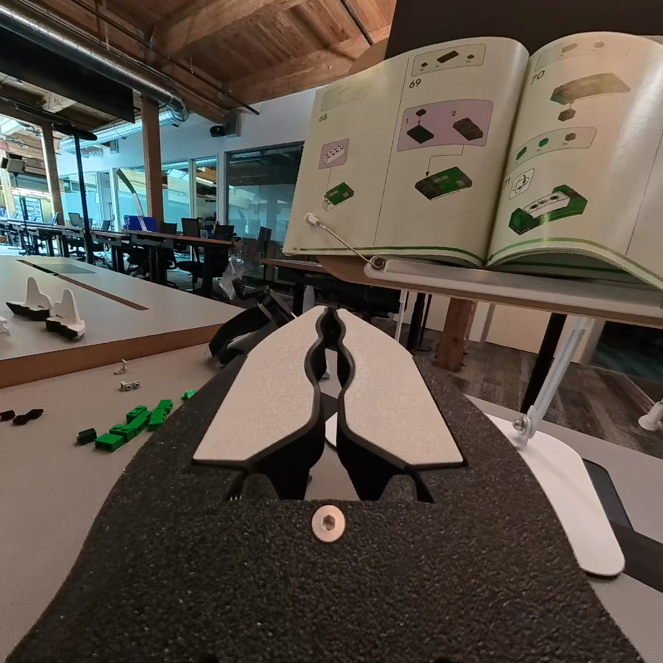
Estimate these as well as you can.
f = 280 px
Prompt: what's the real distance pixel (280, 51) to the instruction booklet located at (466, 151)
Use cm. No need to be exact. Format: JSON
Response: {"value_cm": 531}

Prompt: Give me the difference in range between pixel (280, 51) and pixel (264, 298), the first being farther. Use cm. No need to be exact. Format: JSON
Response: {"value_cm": 350}

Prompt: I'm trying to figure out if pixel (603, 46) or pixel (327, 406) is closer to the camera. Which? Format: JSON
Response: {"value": "pixel (603, 46)"}

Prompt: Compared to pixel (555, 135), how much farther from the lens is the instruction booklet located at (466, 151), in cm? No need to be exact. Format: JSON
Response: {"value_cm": 3}

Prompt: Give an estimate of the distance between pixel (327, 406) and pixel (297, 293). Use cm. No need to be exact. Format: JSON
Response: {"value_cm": 212}

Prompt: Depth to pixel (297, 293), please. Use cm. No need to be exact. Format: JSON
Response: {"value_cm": 238}

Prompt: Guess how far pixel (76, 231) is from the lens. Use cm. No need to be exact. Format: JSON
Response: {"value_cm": 422}

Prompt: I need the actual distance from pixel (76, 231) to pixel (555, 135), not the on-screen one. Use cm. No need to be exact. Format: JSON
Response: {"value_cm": 586}

